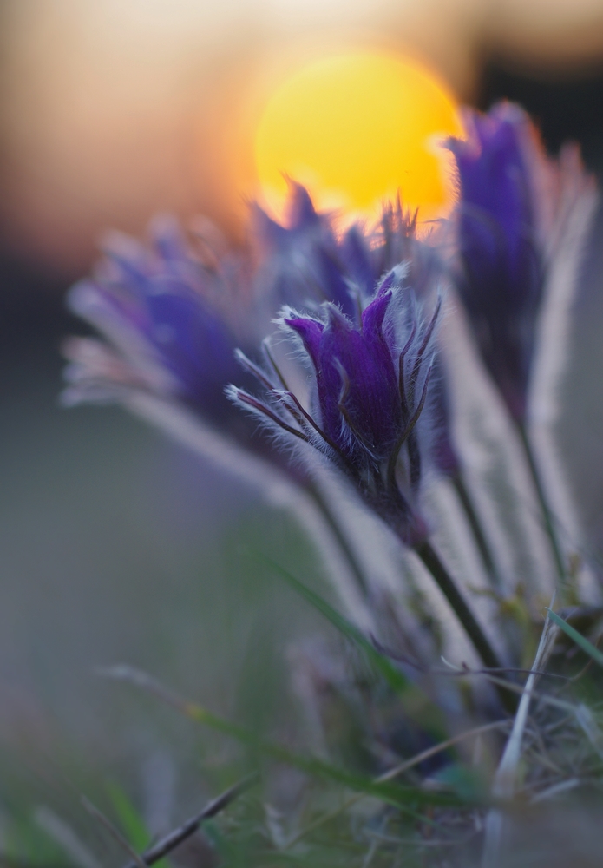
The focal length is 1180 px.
Q: What is the longest measurement of the purple flower near (500, 244)? No need to be exact. Spell it out.
A: seventy-two millimetres
Q: Distance of the purple flower near (500, 244) from the lens? No need to be exact. Spell it out.
A: two hundred sixty-eight millimetres
